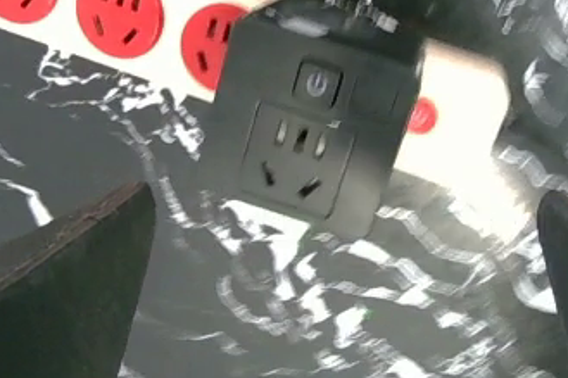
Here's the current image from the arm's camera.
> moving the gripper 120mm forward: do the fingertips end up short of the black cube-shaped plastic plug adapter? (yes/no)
No
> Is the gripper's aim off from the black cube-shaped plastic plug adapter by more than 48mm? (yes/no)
No
